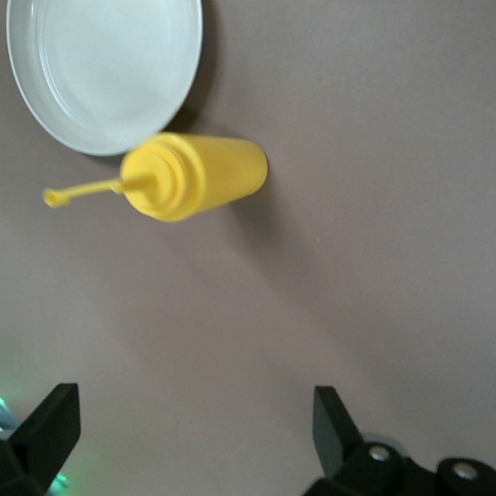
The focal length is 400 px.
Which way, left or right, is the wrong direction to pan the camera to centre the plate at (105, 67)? right
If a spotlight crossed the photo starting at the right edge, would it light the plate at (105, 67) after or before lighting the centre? after
